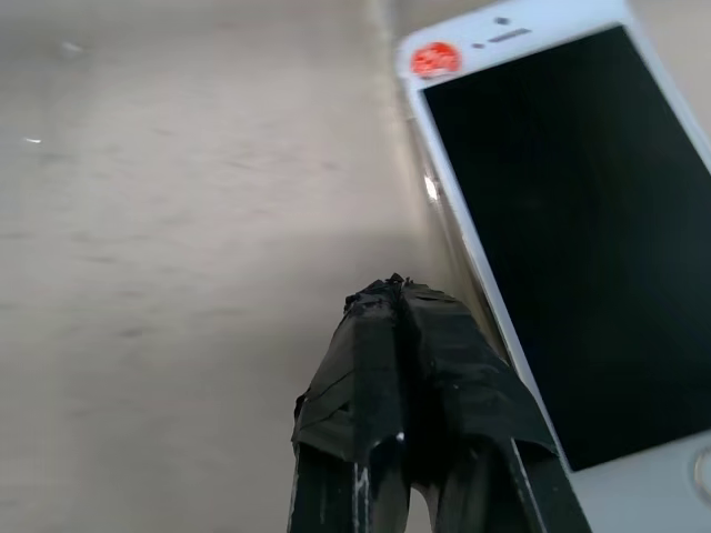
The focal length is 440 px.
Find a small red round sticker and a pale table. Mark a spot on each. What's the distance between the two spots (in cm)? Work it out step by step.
Small red round sticker: pixel (436, 58), depth ≈ 11.1 cm
Pale table: pixel (168, 222), depth ≈ 10.8 cm
Gap across the image ≈ 7.9 cm
Depth gap = 11.1 - 10.8 = 0.3 cm
Straight-line distance = √(gap across the image² + depth gap²) = √(7.9² + 0.3²) = 7.9 cm
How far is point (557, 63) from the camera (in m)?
0.108
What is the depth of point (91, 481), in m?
0.092
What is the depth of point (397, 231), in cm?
10.4
